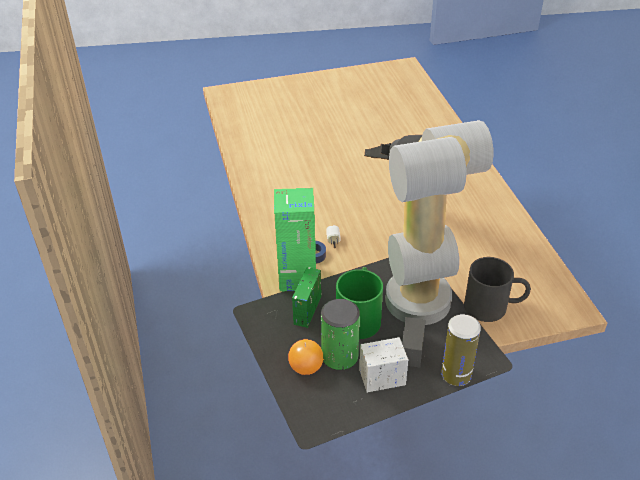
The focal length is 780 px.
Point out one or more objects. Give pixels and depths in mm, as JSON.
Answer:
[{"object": "can", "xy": [340, 333], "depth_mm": 1317}]

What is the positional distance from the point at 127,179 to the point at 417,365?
1771 millimetres

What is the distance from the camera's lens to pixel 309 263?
1.487 meters

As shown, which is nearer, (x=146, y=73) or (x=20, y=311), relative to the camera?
(x=20, y=311)

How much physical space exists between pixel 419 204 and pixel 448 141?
0.381ft

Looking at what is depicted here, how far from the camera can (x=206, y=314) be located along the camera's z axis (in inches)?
92.54

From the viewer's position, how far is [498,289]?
1411 millimetres

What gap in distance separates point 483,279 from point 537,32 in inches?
98.98

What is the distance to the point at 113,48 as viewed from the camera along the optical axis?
3.601 meters

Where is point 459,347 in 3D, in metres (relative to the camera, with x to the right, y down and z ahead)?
(0.231, 0.178, 1.286)

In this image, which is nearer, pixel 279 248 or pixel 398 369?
pixel 398 369

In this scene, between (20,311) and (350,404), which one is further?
(20,311)

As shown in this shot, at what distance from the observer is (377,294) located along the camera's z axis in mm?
1449

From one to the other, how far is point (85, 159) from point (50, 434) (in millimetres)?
805

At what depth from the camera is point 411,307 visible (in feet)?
4.762

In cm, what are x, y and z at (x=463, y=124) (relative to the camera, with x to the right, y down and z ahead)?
(26.3, -21.2, 142.4)

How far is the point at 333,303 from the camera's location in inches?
52.83

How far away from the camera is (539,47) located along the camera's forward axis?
3562 mm
